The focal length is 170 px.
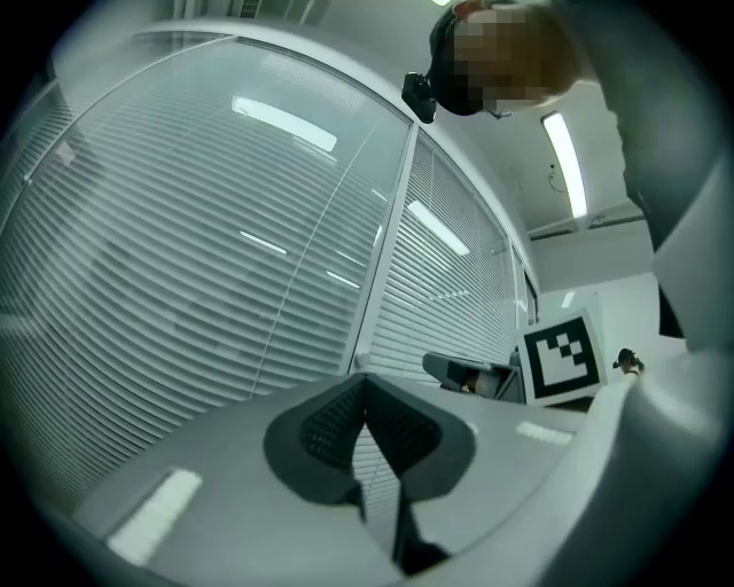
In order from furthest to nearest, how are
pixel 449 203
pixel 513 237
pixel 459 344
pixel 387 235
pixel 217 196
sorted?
pixel 513 237, pixel 449 203, pixel 459 344, pixel 387 235, pixel 217 196

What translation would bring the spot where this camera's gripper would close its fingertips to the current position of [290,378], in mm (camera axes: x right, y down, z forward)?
(-153, 112, 182)

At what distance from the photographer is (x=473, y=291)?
0.66 m

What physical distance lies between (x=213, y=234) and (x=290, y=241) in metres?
0.15

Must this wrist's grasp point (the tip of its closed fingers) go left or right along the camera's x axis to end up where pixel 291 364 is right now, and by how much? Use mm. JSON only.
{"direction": "left", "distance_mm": 151}

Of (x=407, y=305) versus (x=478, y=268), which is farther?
(x=478, y=268)

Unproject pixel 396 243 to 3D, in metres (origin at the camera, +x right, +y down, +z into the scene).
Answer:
(0.081, -0.137, 0.476)

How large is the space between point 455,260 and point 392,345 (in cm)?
42.6

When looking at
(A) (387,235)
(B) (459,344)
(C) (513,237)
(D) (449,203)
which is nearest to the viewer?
(A) (387,235)

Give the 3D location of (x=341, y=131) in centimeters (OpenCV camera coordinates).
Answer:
(-8.5, -51.9, 43.5)

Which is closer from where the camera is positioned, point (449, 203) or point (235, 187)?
point (235, 187)

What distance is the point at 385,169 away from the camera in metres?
0.51

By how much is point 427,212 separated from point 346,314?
1.556 feet

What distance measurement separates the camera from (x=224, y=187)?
10.31 inches

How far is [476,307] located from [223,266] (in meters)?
0.83

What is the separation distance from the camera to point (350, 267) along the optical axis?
1.283 ft

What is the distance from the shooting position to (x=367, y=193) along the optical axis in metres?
0.45

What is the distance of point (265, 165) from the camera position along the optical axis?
310 mm

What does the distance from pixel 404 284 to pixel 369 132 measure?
57.4 cm

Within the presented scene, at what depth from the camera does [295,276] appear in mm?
326

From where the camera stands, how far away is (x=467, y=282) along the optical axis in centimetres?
64.3

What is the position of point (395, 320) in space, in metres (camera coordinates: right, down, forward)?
(0.070, 0.074, 0.436)

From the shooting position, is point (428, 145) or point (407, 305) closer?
point (407, 305)

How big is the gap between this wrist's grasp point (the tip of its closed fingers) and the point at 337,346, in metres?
0.26

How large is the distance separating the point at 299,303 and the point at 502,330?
3.256ft

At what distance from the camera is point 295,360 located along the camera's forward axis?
11.90 inches

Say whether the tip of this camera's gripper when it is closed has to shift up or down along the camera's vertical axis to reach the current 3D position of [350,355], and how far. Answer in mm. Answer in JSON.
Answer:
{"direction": "down", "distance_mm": 80}
